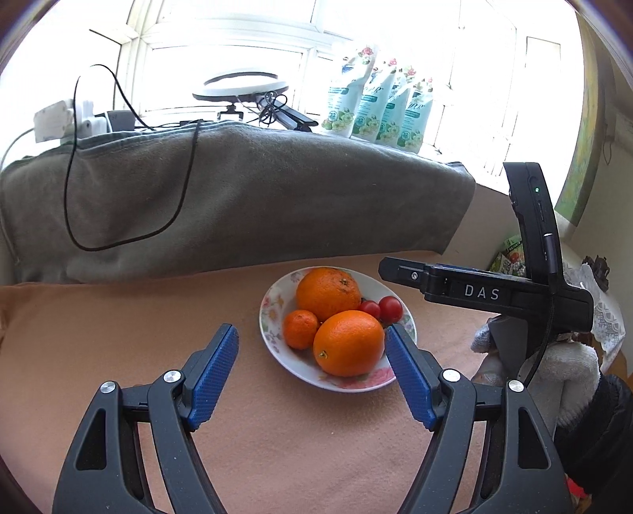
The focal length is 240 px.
Not the pixel distance, the real one: how far is the floral plate near (268, 312) from the spot at (473, 284)? No need to be exact.
=> 203 mm
How far away from the viewer does the floral plate near (268, 312) sit? No need to be exact.
=> 257 mm
Which has more distance from the camera: the spot at (473, 284) or the spot at (420, 372)?
=> the spot at (473, 284)
